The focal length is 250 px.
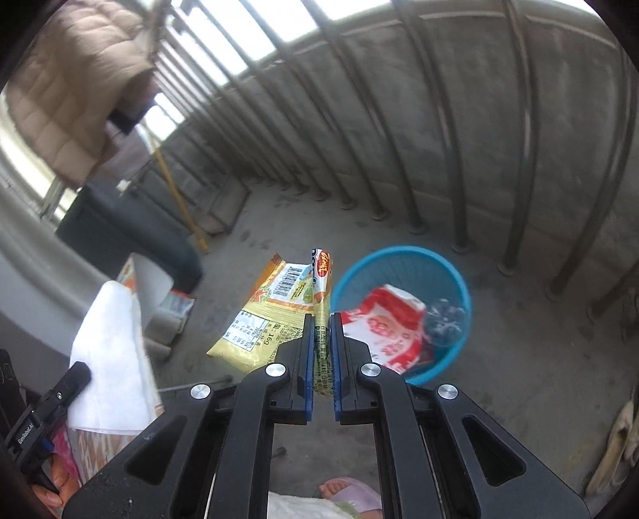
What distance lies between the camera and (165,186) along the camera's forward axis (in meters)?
1.236

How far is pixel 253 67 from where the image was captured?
17.20 inches

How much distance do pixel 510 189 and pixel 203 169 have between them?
1591 millimetres

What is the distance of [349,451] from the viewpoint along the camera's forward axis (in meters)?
0.444

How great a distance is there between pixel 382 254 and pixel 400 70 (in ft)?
1.260

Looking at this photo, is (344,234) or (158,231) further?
(158,231)

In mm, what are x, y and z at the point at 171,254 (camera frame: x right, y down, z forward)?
(-705, -41, 958)

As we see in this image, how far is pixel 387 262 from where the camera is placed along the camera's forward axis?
0.439 meters

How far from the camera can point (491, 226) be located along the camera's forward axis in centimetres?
54.1

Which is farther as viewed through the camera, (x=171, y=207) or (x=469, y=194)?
(x=171, y=207)

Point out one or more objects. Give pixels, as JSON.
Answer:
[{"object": "red packet", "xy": [389, 325]}]

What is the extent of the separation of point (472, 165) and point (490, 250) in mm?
215

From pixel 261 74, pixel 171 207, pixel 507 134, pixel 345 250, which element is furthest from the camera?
pixel 171 207

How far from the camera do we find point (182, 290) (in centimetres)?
103.2

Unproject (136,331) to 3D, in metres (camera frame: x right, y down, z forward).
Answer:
(-0.154, 0.055, 0.149)

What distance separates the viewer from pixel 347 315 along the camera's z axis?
1.455ft

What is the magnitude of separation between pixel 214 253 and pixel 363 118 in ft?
3.071

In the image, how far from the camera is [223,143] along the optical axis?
45.42 inches
